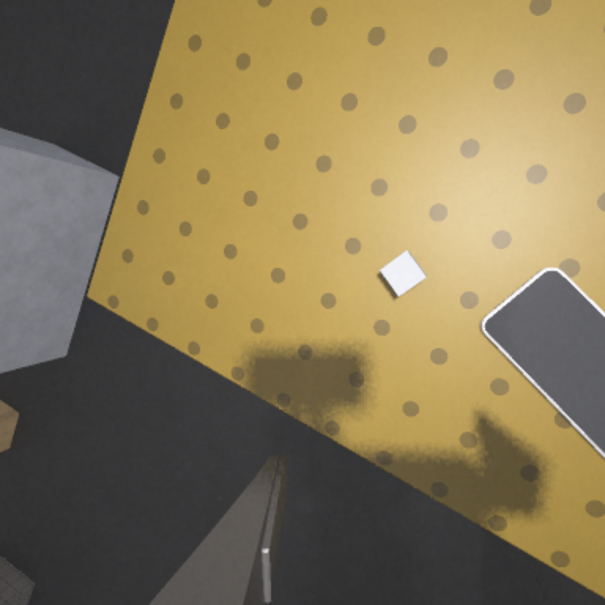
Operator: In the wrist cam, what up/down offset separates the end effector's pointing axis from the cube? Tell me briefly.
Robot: 0.6 inches up.
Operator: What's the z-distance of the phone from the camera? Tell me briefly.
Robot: Close to 11.4 inches.
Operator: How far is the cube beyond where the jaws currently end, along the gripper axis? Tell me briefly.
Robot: Around 8.3 inches to go.
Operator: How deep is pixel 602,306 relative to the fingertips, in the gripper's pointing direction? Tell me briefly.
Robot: 7.6 inches more.
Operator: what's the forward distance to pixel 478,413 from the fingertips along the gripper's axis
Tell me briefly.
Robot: Around 7.9 inches to go.
